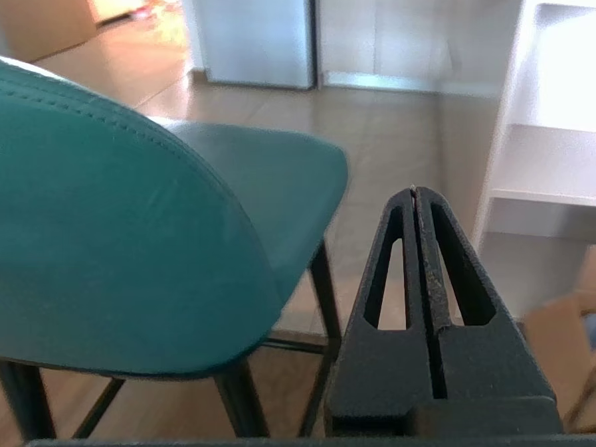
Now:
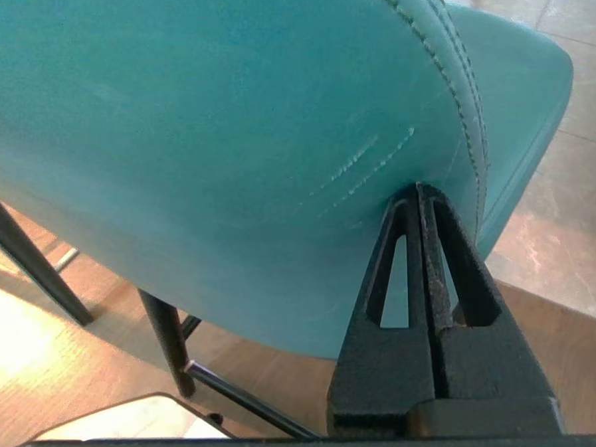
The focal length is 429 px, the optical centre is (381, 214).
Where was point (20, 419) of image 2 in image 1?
out of view
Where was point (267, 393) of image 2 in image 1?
out of view
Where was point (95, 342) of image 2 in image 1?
out of view
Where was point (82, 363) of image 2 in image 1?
out of view
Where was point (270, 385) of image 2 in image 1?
out of view
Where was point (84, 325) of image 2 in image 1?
out of view
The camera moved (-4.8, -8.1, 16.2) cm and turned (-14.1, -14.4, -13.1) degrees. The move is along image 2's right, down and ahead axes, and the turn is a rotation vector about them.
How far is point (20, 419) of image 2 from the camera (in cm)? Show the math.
Match in image 1: out of view, so can't triangulate
Depth ≈ 75.8 cm
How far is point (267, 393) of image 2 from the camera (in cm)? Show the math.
Match in image 1: out of view, so can't triangulate
Depth ≈ 76.1 cm
